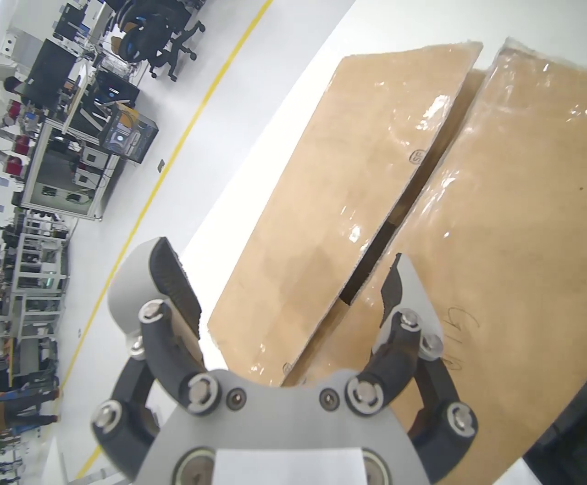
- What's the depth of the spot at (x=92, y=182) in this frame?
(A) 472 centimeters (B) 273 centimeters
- (B)
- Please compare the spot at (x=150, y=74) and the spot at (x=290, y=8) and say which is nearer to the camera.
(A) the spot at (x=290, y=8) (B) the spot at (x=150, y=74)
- (A)
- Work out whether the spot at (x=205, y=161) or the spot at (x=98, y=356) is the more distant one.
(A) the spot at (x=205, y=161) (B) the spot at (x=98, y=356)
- (B)
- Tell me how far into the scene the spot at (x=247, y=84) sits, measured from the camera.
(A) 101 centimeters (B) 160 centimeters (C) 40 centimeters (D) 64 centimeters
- (B)
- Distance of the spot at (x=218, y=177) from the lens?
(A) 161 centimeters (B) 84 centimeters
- (A)
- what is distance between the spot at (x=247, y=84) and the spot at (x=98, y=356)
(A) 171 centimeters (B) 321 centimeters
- (B)
